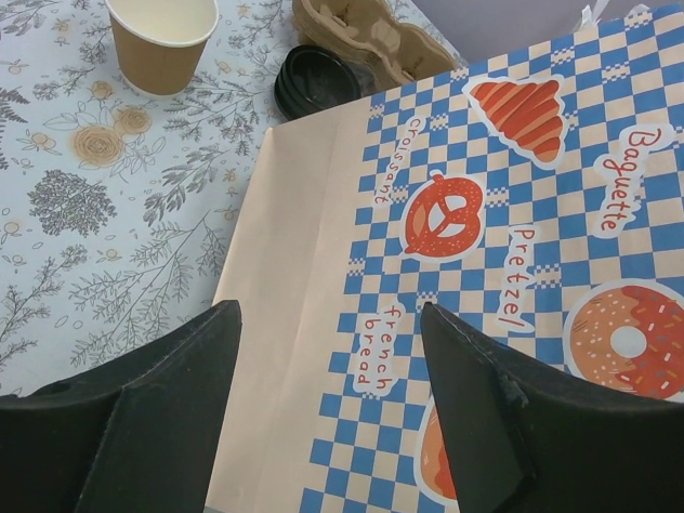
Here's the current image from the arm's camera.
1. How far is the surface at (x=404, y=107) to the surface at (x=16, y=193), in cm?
approximately 30.8 cm
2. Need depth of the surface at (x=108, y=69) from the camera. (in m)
approximately 0.393 m
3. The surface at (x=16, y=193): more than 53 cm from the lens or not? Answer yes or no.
no
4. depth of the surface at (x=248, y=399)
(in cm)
approximately 26.9 cm
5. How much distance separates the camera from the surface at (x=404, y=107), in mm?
approximately 304 mm
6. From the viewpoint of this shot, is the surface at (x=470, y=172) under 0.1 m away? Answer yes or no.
no
